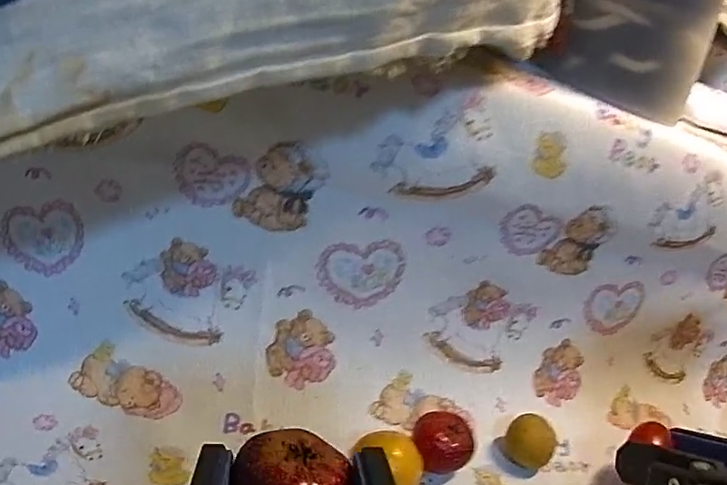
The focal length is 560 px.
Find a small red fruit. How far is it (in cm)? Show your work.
Pixel: (444, 440)
Edges: (431, 411), (457, 468)
Size in the image = sqrt((457 - 431)^2 + (468 - 411)^2) = 63 px
Real size ≈ 2.5 cm
Depth = focal length * real size / size in the image = 560 * 2.5 / 63 = 22.2 cm
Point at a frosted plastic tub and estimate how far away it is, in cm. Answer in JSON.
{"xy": [643, 12], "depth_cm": 17.3}
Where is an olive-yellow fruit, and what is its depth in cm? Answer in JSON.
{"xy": [527, 439], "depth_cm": 21.7}
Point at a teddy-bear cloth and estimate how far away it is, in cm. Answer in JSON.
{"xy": [17, 348], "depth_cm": 22.7}
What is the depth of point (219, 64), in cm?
13.8
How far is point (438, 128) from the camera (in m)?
0.189
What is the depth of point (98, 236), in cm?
21.2
